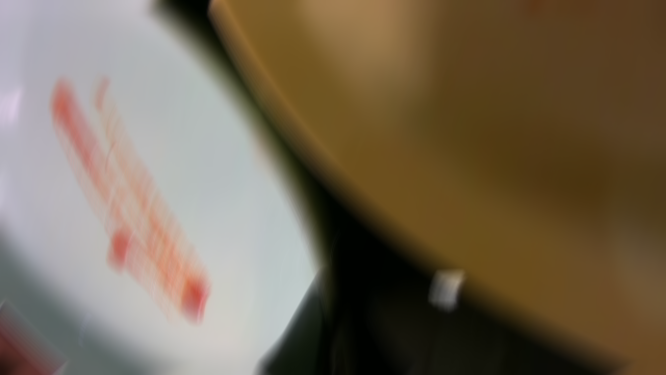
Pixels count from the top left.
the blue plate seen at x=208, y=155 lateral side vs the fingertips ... left
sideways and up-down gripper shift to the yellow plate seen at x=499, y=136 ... 1.4 inches right, 2.1 inches up
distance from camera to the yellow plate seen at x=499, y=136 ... 2.7 inches
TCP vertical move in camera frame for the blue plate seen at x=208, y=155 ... up
